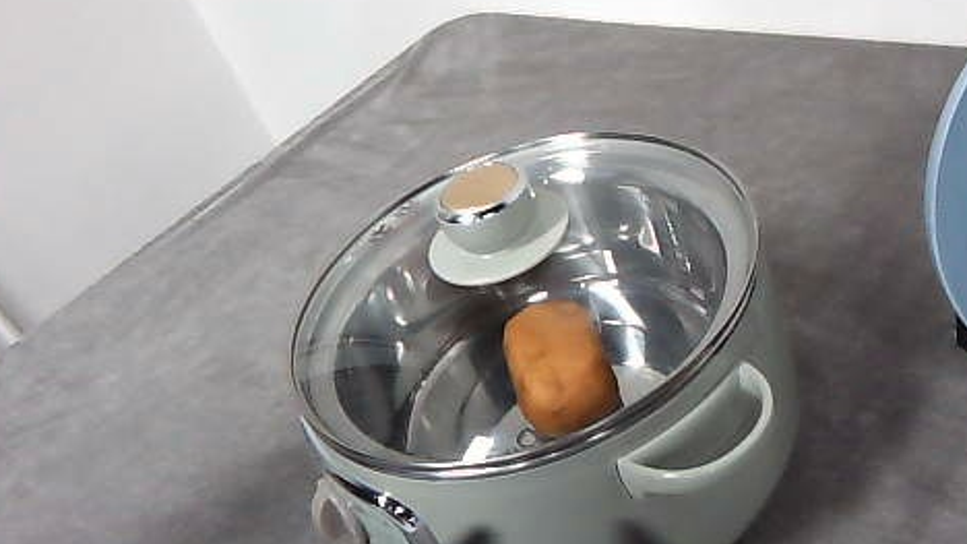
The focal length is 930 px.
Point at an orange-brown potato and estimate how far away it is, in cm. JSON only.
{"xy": [565, 383], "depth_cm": 46.4}
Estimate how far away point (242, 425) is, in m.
0.67
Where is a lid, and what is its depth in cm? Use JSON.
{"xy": [399, 369], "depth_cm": 51.8}
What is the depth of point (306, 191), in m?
0.90
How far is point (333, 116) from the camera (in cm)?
100.1
